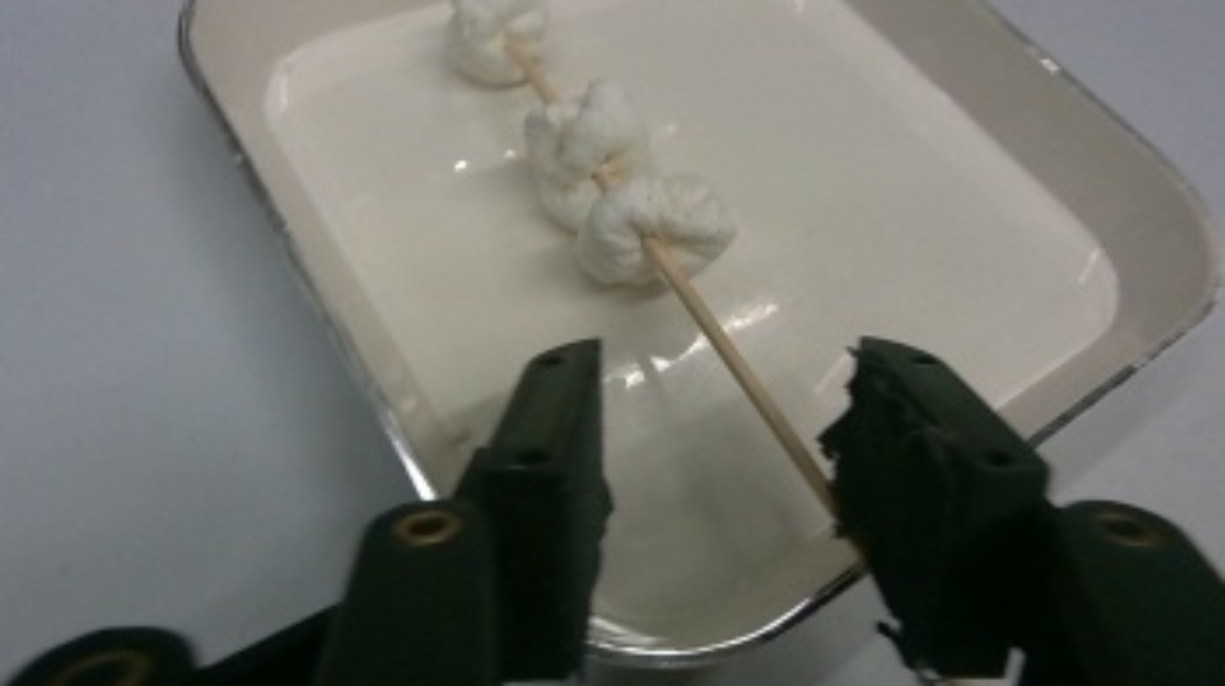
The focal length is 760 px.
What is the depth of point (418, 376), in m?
0.12
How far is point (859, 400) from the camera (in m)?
0.09
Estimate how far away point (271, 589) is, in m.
0.10
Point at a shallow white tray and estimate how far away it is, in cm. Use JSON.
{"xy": [974, 229], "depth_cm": 15.6}
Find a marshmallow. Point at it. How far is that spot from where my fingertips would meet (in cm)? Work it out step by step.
Where the fingertips would meet: at (722, 429), depth ≈ 11.4 cm
Marshmallow: at (502, 8), depth ≈ 14.8 cm
Forward = object depth − fingertip depth = 14.8 − 11.4 = 3.4 cm
Right of the fingertips ≈ -4.0 cm
Down from the fingertips ≈ -8.0 cm
Distance = √(forward² + right² + down²) = √(3.4² + (-4.0)² + (-8.0)²) = 9.6 cm
